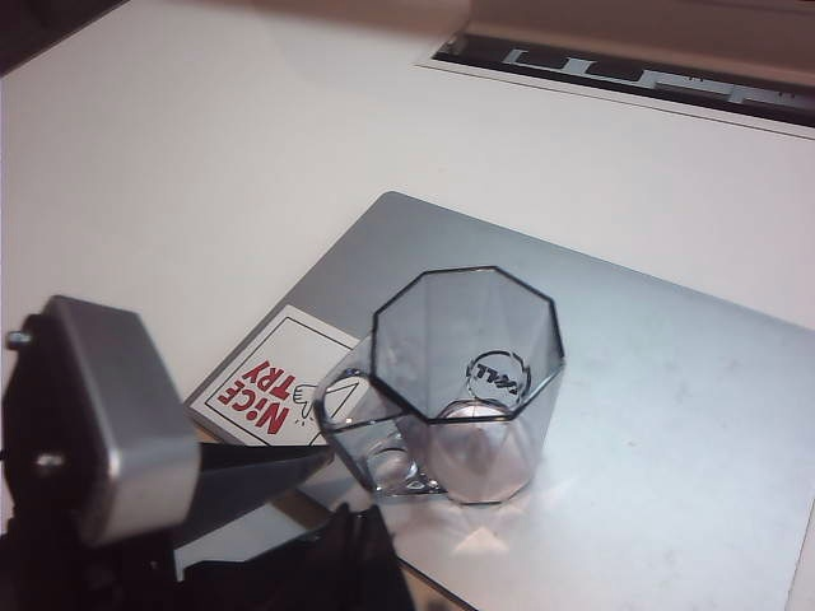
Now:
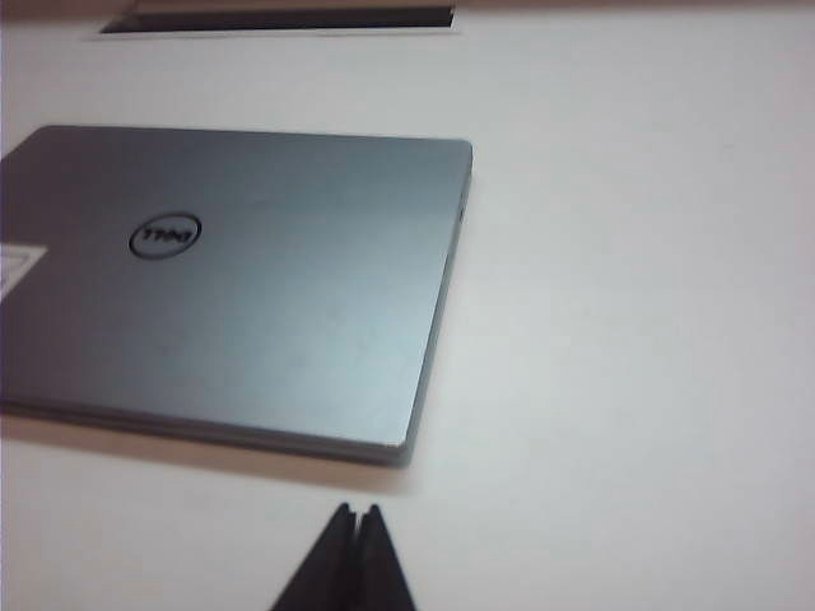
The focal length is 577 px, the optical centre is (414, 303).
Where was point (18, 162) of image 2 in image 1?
[365, 234]
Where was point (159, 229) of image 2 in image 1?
[492, 369]
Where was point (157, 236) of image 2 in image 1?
[489, 376]
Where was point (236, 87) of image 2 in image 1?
[564, 168]
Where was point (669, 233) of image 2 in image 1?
out of view
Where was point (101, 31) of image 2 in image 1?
[432, 56]
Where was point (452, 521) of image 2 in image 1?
out of view
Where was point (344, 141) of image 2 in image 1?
[690, 301]
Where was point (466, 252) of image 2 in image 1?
out of view
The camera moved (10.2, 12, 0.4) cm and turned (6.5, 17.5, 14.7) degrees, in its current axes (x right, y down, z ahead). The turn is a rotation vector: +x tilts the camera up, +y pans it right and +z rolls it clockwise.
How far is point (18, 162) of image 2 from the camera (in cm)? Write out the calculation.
Match in image 1: (365, 234)
Lens distortion: small
Corrected for the turn = (365, 234) rotated by (-6.5, -17.5, -14.7) degrees = (170, 336)
Disparity in y = 336 − 162 = 174 px
Pixels from centre = 336 − 303 = 33 px
Depth = (focal length × move down − pixels from centre × move ahead) / disparity = (577 × 12 − 33 × 0.4) / 174 = (6924 − 13.2) / 174 = 6910.8 / 174 = 39.7 cm
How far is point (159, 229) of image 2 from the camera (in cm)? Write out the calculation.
Match in image 1: (492, 369)
Lens distortion: small
Corrected for the turn = (492, 369) rotated by (-6.5, -17.5, -14.7) degrees = (339, 437)
Disparity in y = 437 − 229 = 208 px
Pixels from centre = 437 − 303 = 134 px
Depth = (focal length × move down − pixels from centre × move ahead) / disparity = (577 × 12 − 134 × 0.4) / 208 = (6924 − 53.6) / 208 = 6870.4 / 208 = 33.0 cm
